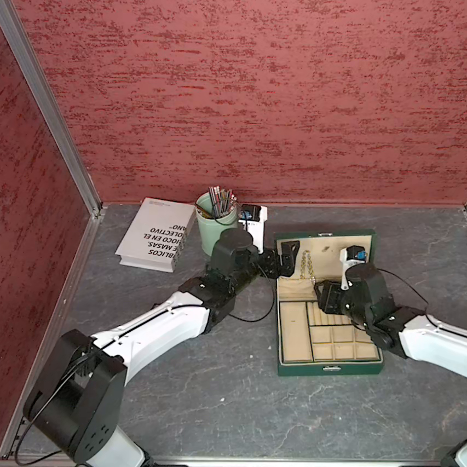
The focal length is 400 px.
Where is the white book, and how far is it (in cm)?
(155, 238), 109.3 cm
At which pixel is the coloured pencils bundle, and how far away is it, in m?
(222, 201), 1.042 m
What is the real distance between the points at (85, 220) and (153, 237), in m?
0.31
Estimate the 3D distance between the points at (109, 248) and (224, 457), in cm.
63.6
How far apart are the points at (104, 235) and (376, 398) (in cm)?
85.3
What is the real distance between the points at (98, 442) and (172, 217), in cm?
74.1
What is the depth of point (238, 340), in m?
0.95
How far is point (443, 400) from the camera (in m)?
0.87
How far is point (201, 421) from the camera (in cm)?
83.5
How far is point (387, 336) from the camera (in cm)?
66.2
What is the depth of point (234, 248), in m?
0.64
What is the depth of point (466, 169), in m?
1.17
